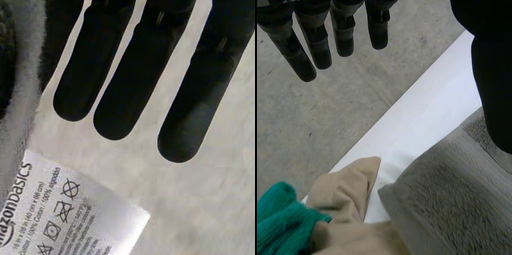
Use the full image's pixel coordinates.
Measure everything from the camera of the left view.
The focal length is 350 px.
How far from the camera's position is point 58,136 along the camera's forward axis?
2.295 feet

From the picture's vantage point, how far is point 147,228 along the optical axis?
0.637 meters

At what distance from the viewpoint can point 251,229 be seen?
1.940ft

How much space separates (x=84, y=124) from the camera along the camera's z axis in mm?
686

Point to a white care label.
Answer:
[67, 228]

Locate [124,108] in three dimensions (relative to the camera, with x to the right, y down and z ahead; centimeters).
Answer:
(-0.1, -0.7, 13.3)

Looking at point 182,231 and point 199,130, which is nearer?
point 199,130

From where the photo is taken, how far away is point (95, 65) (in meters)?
0.134

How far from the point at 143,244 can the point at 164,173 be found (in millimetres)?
133

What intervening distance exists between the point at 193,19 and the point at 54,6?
56.0 centimetres

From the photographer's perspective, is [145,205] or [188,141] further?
[145,205]

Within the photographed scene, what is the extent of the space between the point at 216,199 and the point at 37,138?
361mm

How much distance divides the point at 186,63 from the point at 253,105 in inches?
5.14

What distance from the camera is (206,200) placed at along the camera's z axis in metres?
0.614

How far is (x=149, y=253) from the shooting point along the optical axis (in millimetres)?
631

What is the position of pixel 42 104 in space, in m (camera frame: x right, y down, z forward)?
(-0.175, -0.048, 0.717)

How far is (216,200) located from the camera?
610mm
